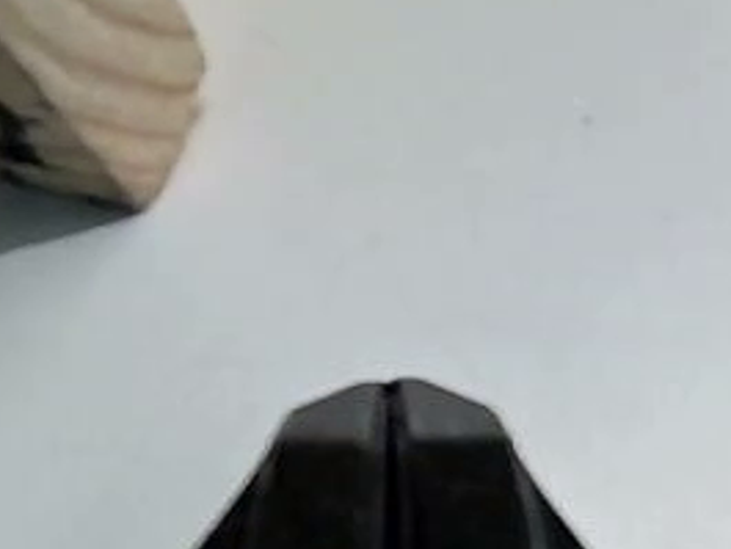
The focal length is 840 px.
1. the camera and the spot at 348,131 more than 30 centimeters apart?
no
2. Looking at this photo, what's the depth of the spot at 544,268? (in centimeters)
It's 11.5 centimeters away.
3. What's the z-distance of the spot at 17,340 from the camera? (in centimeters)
Roughly 11.7 centimeters from the viewpoint.
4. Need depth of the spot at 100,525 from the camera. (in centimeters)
Estimated at 9.9 centimeters.
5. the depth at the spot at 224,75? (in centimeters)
The camera is 14.3 centimeters from the spot at 224,75.
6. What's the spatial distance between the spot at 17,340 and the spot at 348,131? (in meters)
Around 0.058 meters, point to point.
